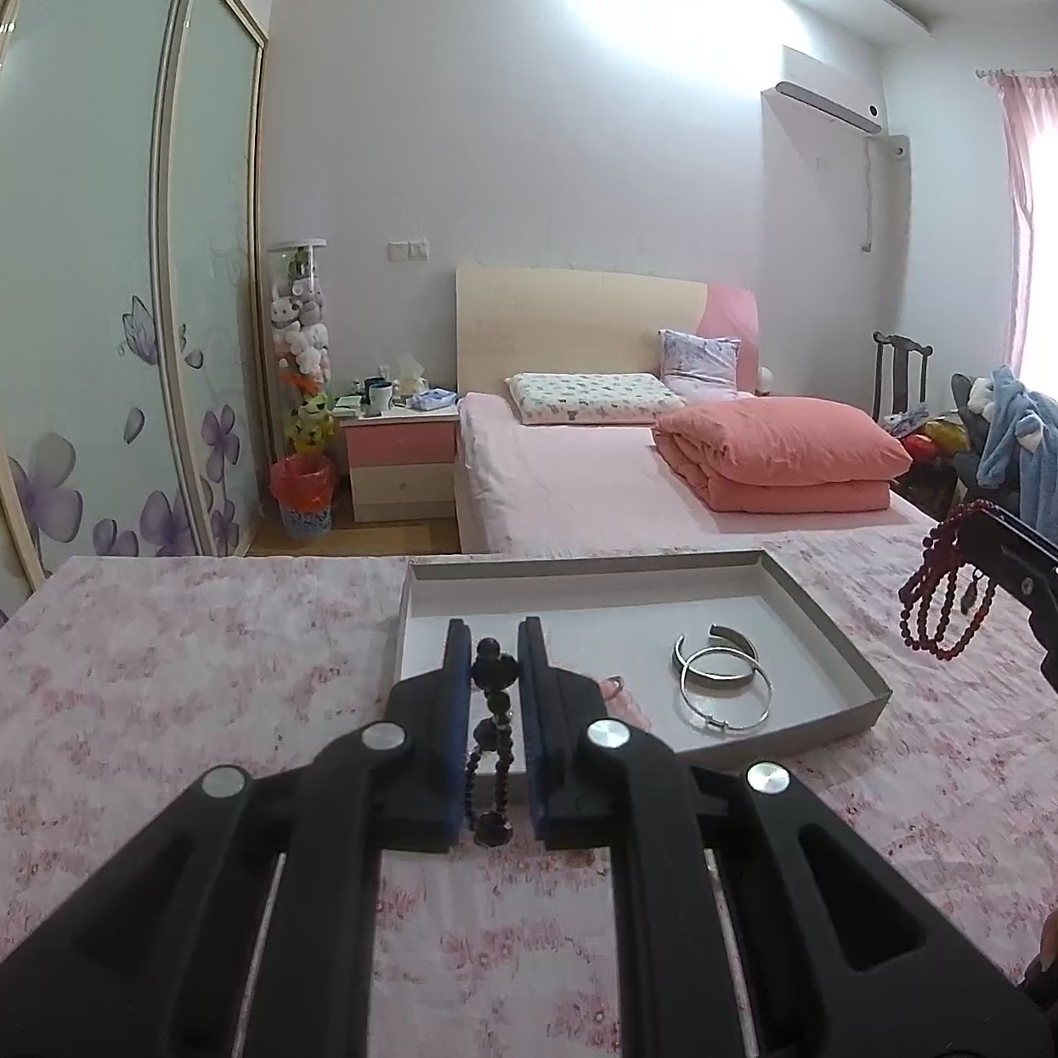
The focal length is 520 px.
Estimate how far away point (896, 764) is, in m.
0.241
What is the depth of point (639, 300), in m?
2.184
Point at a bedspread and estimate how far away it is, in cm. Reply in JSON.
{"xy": [135, 676], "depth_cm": 31.8}
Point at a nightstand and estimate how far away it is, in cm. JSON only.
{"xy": [399, 454], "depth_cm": 204.4}
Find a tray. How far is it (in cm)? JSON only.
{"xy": [612, 619], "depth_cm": 40.9}
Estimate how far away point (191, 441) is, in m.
1.447
